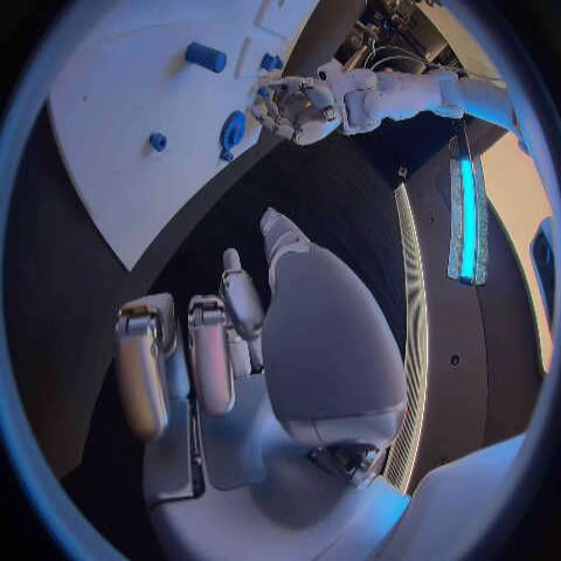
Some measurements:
[request] From where this photo was taken, how far away is the spot at pixel 235,165?
[A] 186 mm [B] 92 mm [C] 756 mm [D] 375 mm
[reply] [D]
[request] In this picture, how far from the camera is the spot at pixel 242,143?
[A] 309 mm [B] 163 mm
[reply] [A]
[request] distance camera the spot at pixel 199,133
[A] 170 mm [B] 105 mm [C] 65 mm
[reply] [A]
[request] Please report the distance between the lens and the spot at pixel 224,159.
[A] 63 mm [B] 162 mm [C] 101 mm [D] 259 mm
[reply] [D]
[request] which one is more distant the spot at pixel 179,208 or the spot at pixel 179,156
[A] the spot at pixel 179,208 [B] the spot at pixel 179,156
[reply] [A]
